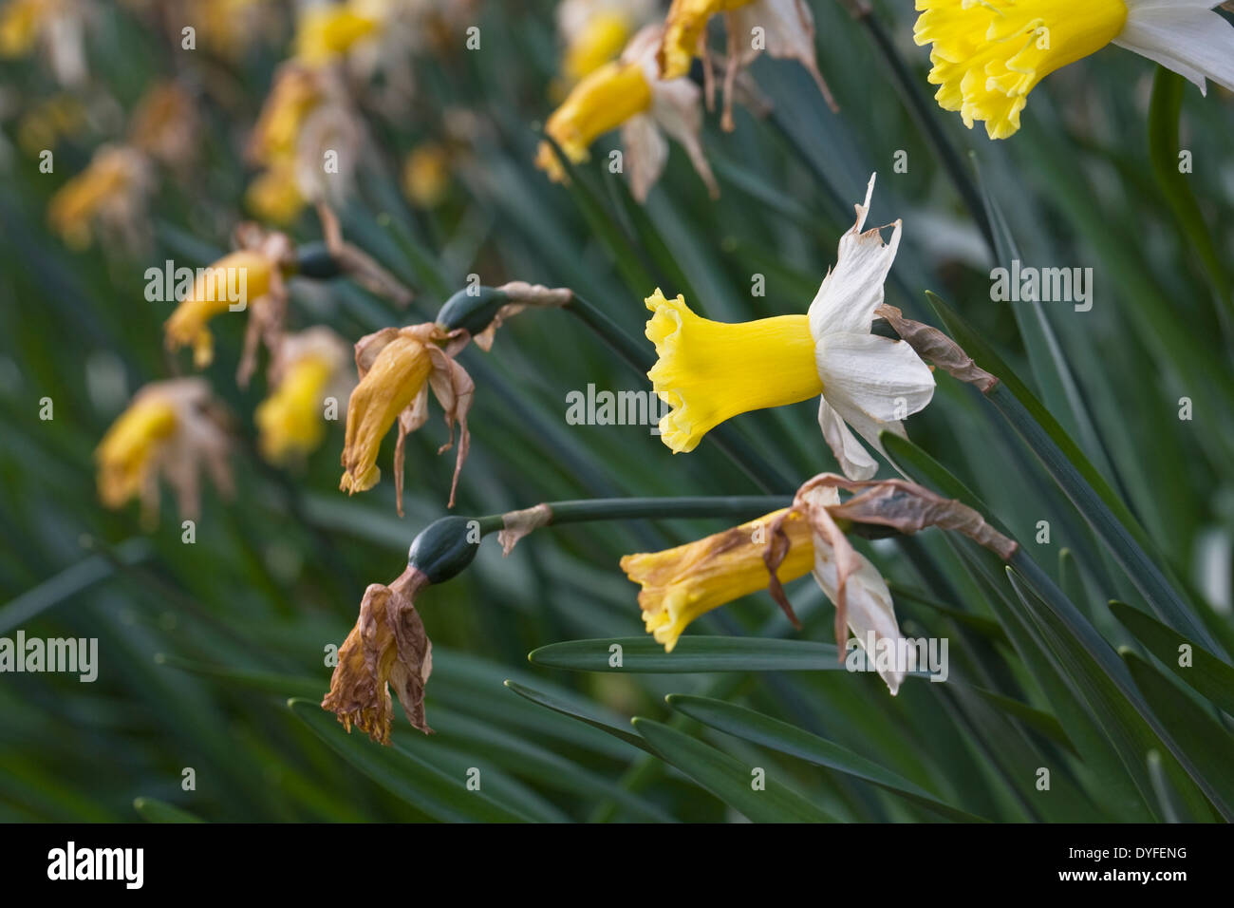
Looking through the camera, point (314, 266) is about 17.2 inches away.
Looking through the camera, the green flower stem seen at (650, 508) is about 13.3 inches away.
Looking through the camera, the green leaf seen at (806, 748) is about 13.6 inches away.
Looking through the camera, the white petal seen at (854, 278) is about 12.5 inches away.
Looking through the camera, point (691, 658) is about 13.5 inches away.
